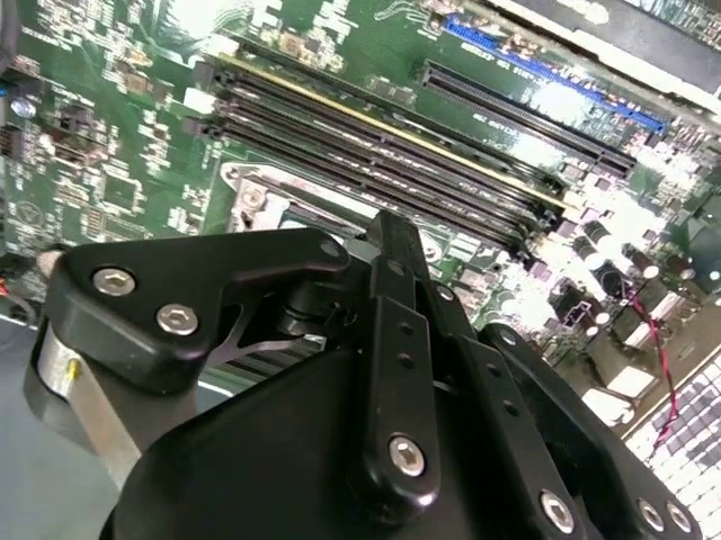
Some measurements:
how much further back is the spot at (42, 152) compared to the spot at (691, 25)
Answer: Around 3.7 centimeters
